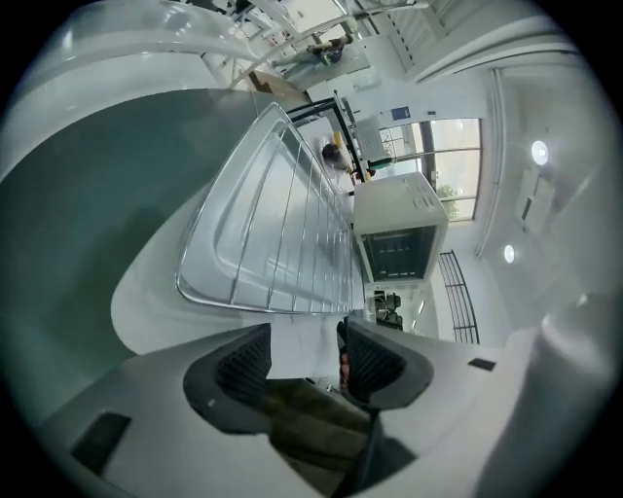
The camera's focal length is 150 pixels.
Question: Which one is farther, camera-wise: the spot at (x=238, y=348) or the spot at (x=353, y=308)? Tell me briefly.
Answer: The spot at (x=353, y=308), by depth.

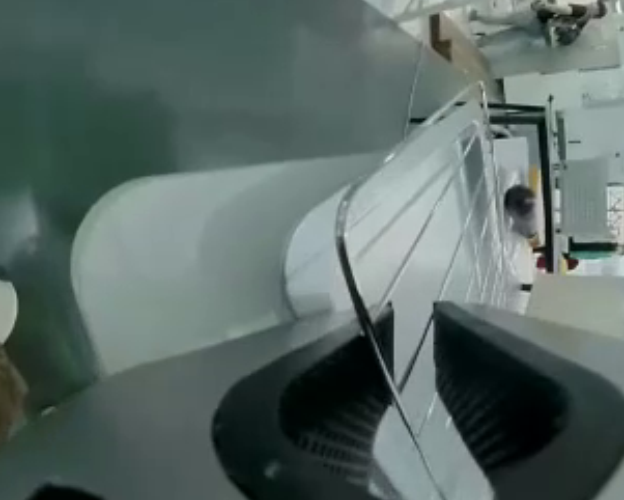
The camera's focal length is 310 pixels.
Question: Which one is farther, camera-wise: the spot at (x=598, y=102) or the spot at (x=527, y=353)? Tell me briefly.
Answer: The spot at (x=598, y=102), by depth.

